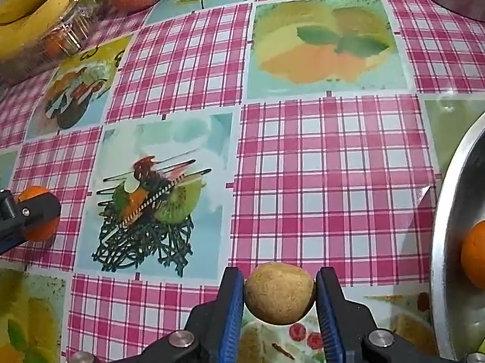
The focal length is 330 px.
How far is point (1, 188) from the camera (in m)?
0.260
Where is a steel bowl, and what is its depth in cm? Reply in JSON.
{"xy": [449, 199], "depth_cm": 14.3}
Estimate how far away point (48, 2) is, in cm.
26.7
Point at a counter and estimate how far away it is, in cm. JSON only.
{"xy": [331, 157], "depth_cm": 20.0}
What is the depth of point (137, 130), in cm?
23.9
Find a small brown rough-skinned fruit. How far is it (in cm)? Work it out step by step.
Location: (278, 292)
Edges: (276, 325), (281, 262)
Size in pixels = √((281 - 276)² + (325 - 262)²) = 63 px
True size ≈ 2.3 cm
Depth = focal length × true size / size in pixels = 330 × 2.3 / 63 = 12.0 cm
